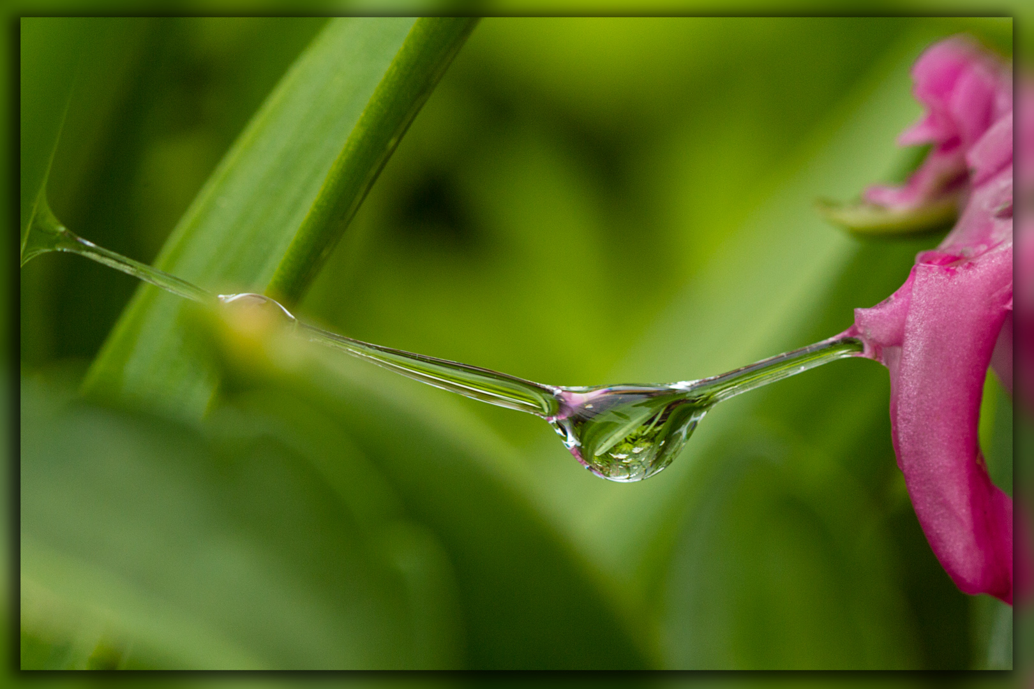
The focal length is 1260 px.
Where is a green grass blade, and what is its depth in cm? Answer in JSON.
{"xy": [277, 194], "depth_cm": 5.7}
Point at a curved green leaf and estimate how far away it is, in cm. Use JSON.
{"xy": [218, 545], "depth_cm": 5.5}
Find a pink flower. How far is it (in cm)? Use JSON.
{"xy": [952, 315], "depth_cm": 4.6}
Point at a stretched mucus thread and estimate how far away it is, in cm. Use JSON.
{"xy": [574, 413], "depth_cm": 4.9}
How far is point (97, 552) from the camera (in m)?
0.053
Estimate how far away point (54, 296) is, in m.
0.071
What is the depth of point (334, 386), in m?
0.052
